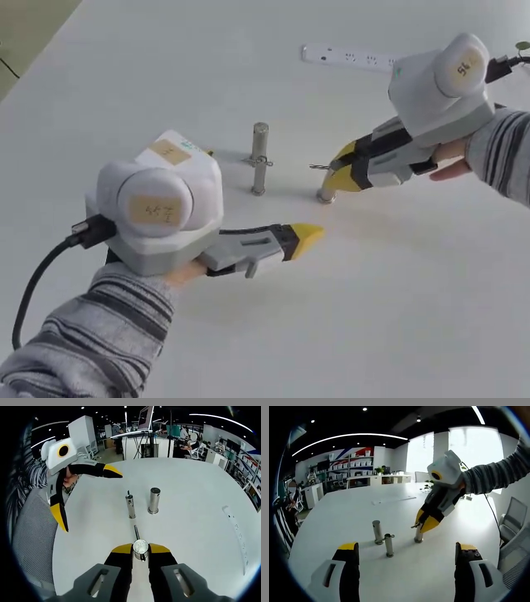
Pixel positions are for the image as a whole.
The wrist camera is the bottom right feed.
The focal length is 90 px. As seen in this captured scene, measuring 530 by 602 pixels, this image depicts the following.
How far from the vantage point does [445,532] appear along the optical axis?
261 millimetres

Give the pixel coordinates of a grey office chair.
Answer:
(513, 518)

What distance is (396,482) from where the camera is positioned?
3.582 meters

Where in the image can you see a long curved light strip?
(359, 434)

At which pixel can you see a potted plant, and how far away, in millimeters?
(379, 470), 3053 millimeters

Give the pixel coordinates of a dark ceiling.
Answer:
(391, 418)

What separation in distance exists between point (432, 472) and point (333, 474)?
5582mm

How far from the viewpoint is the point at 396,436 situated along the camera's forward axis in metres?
3.180

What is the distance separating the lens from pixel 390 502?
493 millimetres

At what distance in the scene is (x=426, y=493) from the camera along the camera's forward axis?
72.1 cm

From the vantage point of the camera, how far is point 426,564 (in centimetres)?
15.8

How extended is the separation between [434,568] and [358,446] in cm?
607.8

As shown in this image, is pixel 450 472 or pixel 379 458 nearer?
pixel 450 472

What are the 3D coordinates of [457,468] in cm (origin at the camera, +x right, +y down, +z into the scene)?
(11.0, -7.9, 14.5)

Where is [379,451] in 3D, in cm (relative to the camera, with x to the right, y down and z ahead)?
(-164.9, -349.7, 454.1)

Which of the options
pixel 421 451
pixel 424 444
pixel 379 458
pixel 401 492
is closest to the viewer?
pixel 401 492

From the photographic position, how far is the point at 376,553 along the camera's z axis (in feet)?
0.582

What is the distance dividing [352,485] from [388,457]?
2.863 meters

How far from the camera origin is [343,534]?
21.3 centimetres

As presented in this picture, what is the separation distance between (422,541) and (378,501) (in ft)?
1.173

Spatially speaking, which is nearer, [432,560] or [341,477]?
[432,560]
